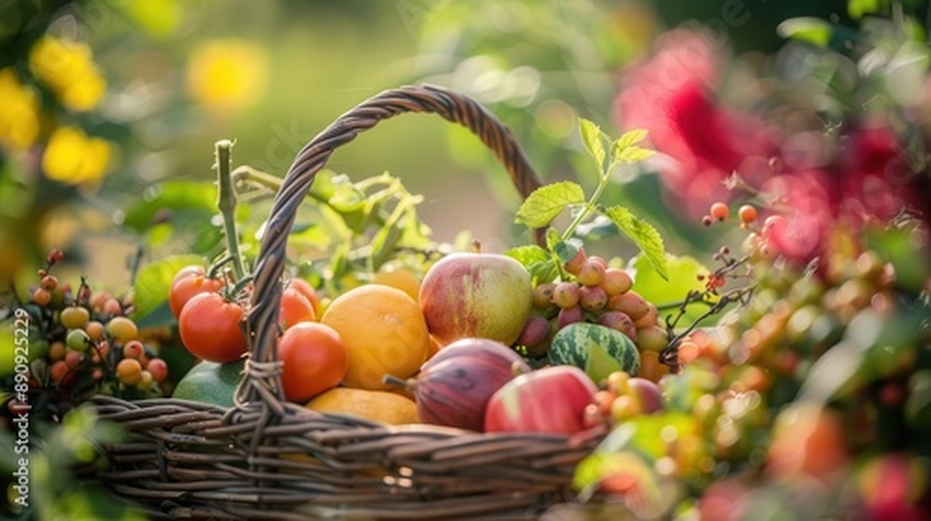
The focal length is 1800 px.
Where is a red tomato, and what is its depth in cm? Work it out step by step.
Position in the image: (311, 360)
Opposite edges: (298, 400), (323, 324)
Span in the image = sqrt((323 - 298)^2 + (400 - 324)^2) = 80 px
Physical span: about 5.5 cm
Distance = focal length * physical span / span in the image = 1800 * 5.5 / 80 = 123.8 cm
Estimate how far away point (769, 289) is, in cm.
107.2
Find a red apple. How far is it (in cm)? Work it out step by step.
Position in the image: (542, 402)
Opposite edges: (485, 415), (596, 387)
Span in the image = sqrt((596 - 485)^2 + (415 - 387)^2) = 114 px
Physical span: about 7.1 cm
Distance = focal length * physical span / span in the image = 1800 * 7.1 / 114 = 112.1 cm
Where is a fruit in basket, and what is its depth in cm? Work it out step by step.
Position in the image: (462, 382)
Opposite edges: (418, 408), (514, 352)
Span in the image = sqrt((514 - 418)^2 + (408 - 352)^2) = 111 px
Physical span: about 7.3 cm
Distance = focal length * physical span / span in the image = 1800 * 7.3 / 111 = 118.4 cm
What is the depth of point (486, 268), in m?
1.310
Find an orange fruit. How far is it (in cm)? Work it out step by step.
Position in the image: (367, 404)
Opposite edges: (308, 402), (416, 412)
Span in the image = sqrt((416 - 308)^2 + (412 - 402)^2) = 108 px
Physical span: about 7.4 cm
Distance = focal length * physical span / span in the image = 1800 * 7.4 / 108 = 123.3 cm
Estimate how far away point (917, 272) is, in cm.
96.8
